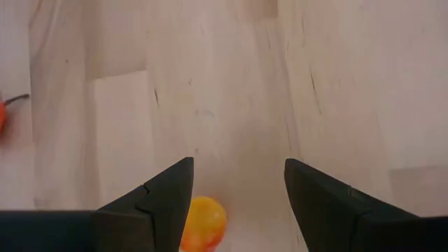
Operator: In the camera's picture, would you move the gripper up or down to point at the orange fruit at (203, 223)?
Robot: Down.
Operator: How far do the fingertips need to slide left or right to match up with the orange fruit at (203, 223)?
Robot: 2.0 centimeters to the left.
